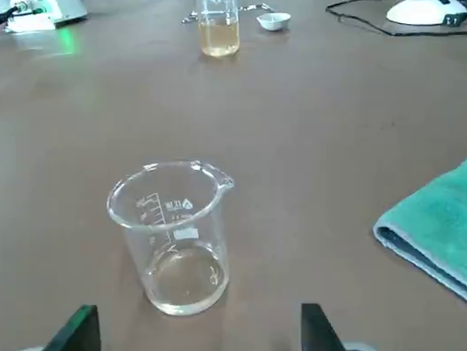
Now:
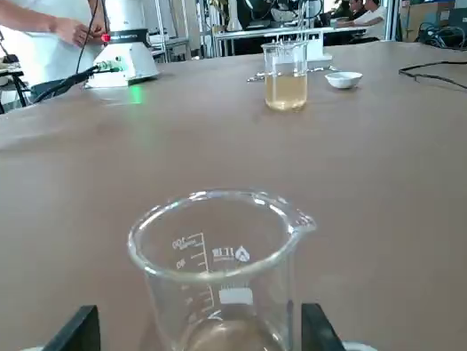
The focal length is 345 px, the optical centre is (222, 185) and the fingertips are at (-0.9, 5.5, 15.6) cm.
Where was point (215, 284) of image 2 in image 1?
[170, 229]
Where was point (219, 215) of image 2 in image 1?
[167, 179]
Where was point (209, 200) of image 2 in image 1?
[159, 169]
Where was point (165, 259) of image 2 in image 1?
[133, 216]
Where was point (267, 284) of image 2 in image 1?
[206, 223]
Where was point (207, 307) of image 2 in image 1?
[166, 243]
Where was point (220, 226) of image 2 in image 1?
[169, 186]
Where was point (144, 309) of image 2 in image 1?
[118, 249]
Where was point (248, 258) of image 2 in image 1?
[191, 206]
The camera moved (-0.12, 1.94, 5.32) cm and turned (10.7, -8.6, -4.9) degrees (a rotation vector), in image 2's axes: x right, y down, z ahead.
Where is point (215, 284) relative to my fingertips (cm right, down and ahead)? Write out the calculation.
Match in image 1: (170, 229)
Lens distortion: small
With the camera's turn undone = (170, 229) rotated by (-10.7, 8.6, 4.9) degrees = (215, 293)
Parallax in y = 293 - 284 = 9 px, too small to triangulate
Depth ≈ 14.2 cm
Right of the camera = (x - centre x) * depth / focal length = (215 - 222) * 14.2 / 345 = -0.3 cm
Down from the camera = (y - centre y) * depth / focal length = (284 - 185) * 14.2 / 345 = 4.1 cm
From the fingertips = (right, down, depth) - fingertips = (-0.3, 4.1, 14.2) - (-0.9, 5.5, 15.6) = (0.6, -1.4, -1.4) cm
Between the fingers? maybe
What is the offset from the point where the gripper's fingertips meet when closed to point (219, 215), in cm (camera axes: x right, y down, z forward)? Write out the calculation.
Match in image 1: (167, 179)
Lens distortion: small
With the camera's turn undone = (167, 179) rotated by (-10.7, 8.6, 4.9) degrees = (217, 241)
Parallax in y = 241 - 215 = 26 px
Pixels from centre = 241 - 185 = 56 px
Depth = (focal length * move down - pixels from centre * move ahead) / parallax = (345 * 1.94 - 56 * 5.32) / 26 = (669.3 - 297.92) / 26 = 371.38 / 26 = 14.3 cm
Right of the camera = (x - centre x) * depth / focal length = (219 - 222) * 14.3 / 345 = -0.1 cm
Down from the camera = (y - centre y) * depth / focal length = (215 - 185) * 14.3 / 345 = 1.2 cm
From the fingertips = (right, down, depth) - fingertips = (-0.1, 1.2, 14.3) - (-0.9, 5.5, 15.6) = (0.8, -4.3, -1.3) cm
Between the fingers? no
